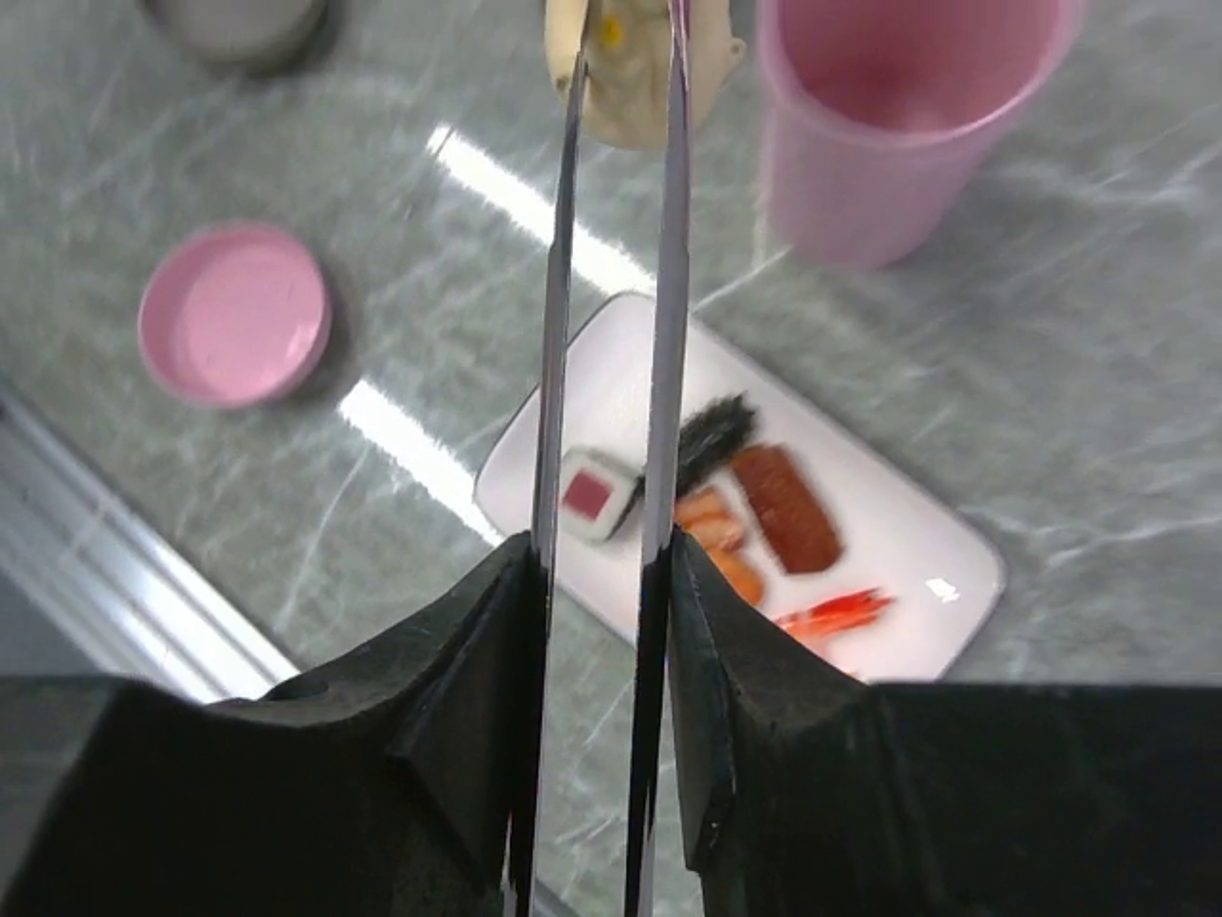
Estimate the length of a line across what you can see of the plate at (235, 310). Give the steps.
Physical size: about 11.0 cm
Edges: (233, 224), (233, 405)
Size in the image = 405 - 224 = 181 px
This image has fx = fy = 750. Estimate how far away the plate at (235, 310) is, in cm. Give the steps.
Depth = focal length * physical size / size in the image = 750 * 11.0 / 181 = 45.6 cm
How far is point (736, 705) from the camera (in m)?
0.067
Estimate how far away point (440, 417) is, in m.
0.446
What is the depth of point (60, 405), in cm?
49.0
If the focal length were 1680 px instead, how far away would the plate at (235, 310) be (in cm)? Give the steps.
Depth = focal length * physical size / size in the image = 1680 * 11.0 / 181 = 102.1 cm
